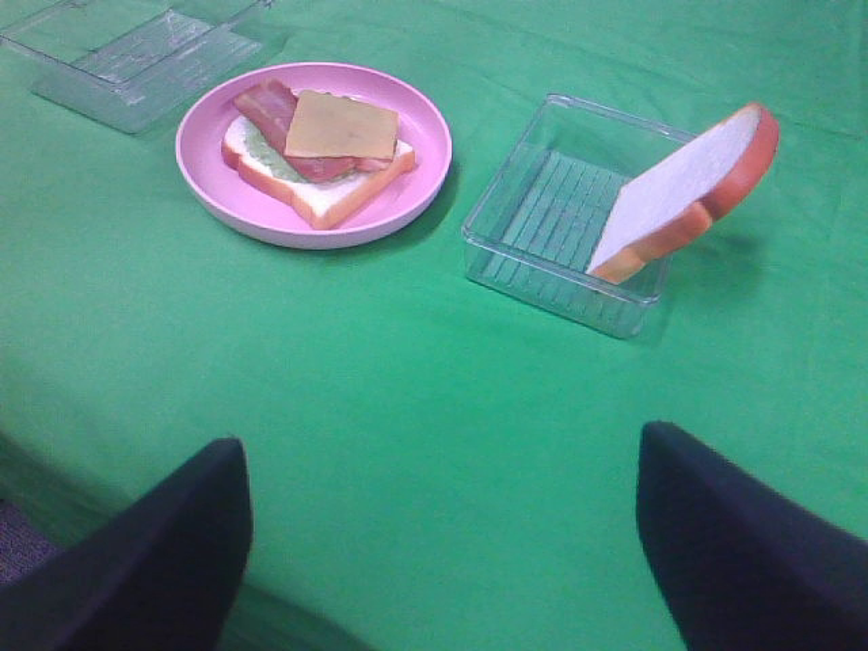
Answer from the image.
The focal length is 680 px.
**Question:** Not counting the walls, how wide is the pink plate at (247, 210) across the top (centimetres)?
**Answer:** 20

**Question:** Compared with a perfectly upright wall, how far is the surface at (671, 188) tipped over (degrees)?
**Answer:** 28

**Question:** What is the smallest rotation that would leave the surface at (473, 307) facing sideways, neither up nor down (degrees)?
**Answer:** 90

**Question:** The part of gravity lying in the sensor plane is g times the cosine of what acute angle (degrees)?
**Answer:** 51

